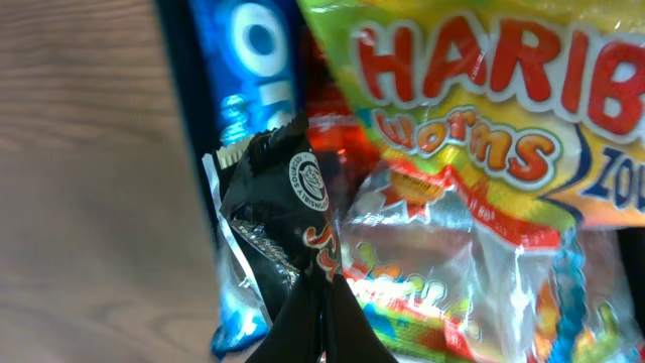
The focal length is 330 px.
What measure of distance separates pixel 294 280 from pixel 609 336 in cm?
11.1

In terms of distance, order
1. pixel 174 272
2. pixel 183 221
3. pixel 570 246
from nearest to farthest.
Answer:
1. pixel 570 246
2. pixel 183 221
3. pixel 174 272

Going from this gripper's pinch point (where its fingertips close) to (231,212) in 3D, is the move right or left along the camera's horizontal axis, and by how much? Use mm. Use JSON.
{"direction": "left", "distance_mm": 24}

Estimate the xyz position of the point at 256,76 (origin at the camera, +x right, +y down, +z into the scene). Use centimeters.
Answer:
(-2.4, -4.0, 12.7)

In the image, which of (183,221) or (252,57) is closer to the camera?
(252,57)

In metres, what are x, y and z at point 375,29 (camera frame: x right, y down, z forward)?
(0.016, -0.044, 0.096)

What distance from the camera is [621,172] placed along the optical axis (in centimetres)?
8.1

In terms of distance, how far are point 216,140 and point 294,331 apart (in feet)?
0.303

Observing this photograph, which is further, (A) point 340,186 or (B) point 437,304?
(A) point 340,186

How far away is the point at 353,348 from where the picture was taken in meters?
0.060

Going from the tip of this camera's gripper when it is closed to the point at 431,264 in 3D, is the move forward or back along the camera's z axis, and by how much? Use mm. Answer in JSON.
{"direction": "forward", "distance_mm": 34}

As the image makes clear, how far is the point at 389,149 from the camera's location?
119 mm

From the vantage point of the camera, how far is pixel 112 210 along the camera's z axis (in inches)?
12.11

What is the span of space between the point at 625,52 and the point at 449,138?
4.3 cm

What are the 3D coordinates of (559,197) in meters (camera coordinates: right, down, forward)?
(0.064, 0.005, 0.086)

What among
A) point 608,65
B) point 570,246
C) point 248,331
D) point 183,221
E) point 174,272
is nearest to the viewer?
point 608,65

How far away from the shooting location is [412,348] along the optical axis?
0.147 metres

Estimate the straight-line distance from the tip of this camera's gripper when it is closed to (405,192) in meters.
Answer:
0.060

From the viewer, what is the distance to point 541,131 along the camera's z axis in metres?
0.084

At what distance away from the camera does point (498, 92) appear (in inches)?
3.42

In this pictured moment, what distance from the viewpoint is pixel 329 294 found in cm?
8.2

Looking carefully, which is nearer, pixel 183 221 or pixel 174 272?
pixel 183 221

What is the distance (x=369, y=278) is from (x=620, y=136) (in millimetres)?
94

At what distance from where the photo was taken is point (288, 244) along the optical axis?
8.8cm

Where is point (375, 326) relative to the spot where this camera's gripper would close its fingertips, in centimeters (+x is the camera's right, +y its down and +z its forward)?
(2.5, 3.1, 5.2)

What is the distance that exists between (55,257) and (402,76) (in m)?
0.449

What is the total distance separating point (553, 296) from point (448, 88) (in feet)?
0.268
